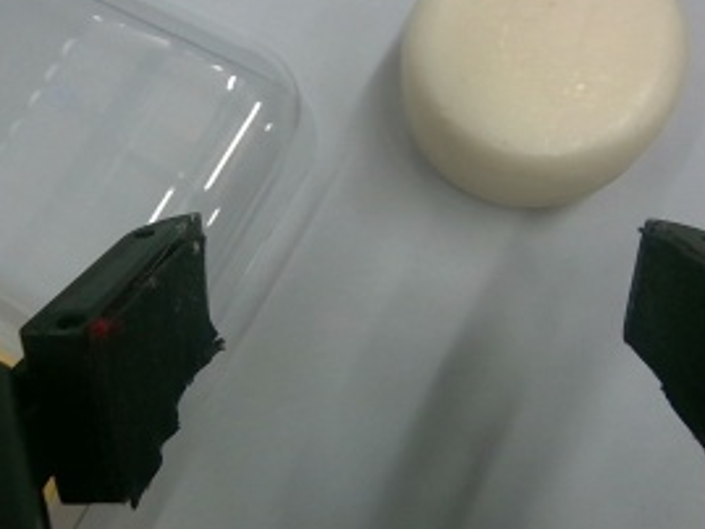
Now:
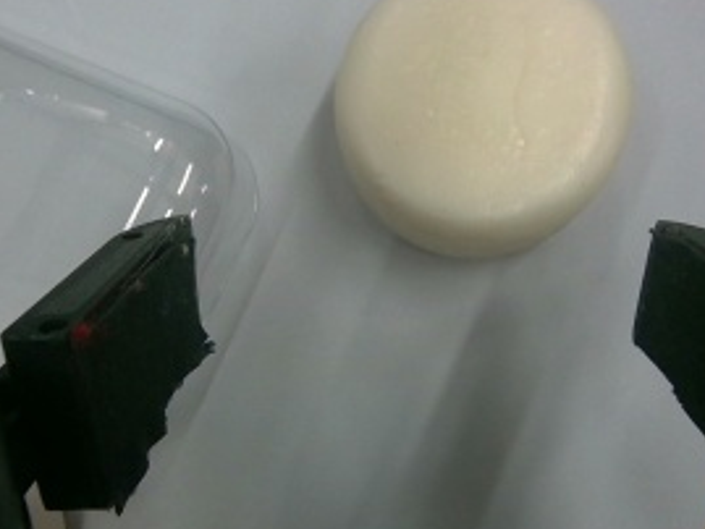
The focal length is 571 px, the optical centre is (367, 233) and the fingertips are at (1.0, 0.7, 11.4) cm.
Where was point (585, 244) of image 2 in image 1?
[631, 208]
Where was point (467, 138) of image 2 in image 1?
[531, 78]
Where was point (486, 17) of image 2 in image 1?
out of view
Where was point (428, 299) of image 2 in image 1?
[472, 248]
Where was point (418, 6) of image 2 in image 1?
out of view
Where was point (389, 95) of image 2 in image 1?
[458, 35]
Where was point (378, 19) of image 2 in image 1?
out of view
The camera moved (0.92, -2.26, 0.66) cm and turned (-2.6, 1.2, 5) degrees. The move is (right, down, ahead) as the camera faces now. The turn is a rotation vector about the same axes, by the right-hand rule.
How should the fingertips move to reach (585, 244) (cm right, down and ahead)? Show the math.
Same point in image 1: (631, 208)
Lens distortion: small
With the camera's turn undone = (631, 208) rotated by (2.6, -1.2, -5) degrees = (613, 160)
Parallax in y = 160 - 244 = -84 px
Pixels from centre = 160 - 233 = -73 px
Depth = (focal length · move down - pixels from centre · move ahead) / parallax = (571 · (-2.26) - (-73) · 0.66) / (-84) = (-1290.46 - (-48.18)) / (-84) = -1242.28 / (-84) = 14.8 cm
Right of the camera = (x - centre x) · depth / focal length = (585 - 367) · 14.8 / 571 = 5.7 cm
Down from the camera = (y - centre y) · depth / focal length = (244 - 233) · 14.8 / 571 = 0.3 cm
From the fingertips = (right, down, depth) - fingertips = (5.7, 0.3, 14.8) - (1.0, 0.7, 11.4) = (4.7, -0.4, 3.4) cm
Would the fingertips close on that exact spot? no
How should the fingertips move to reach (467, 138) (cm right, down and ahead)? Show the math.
Same point in image 1: (531, 78)
Lens distortion: small
With the camera's turn undone = (531, 78) rotated by (2.6, -1.2, -5) degrees = (505, 37)
Parallax in y = 37 - 138 = -101 px
Pixels from centre = 37 - 233 = -196 px
Depth = (focal length · move down - pixels from centre · move ahead) / parallax = (571 · (-2.26) - (-196) · 0.66) / (-101) = (-1290.46 - (-129.36)) / (-101) = -1161.1 / (-101) = 11.5 cm
Right of the camera = (x - centre x) · depth / focal length = (467 - 367) · 11.5 / 571 = 2.0 cm
Down from the camera = (y - centre y) · depth / focal length = (138 - 233) · 11.5 / 571 = -1.9 cm
From the fingertips = (right, down, depth) - fingertips = (2.0, -1.9, 11.5) - (1.0, 0.7, 11.4) = (1.0, -2.6, 0.1) cm
Would the fingertips close on that exact spot? no
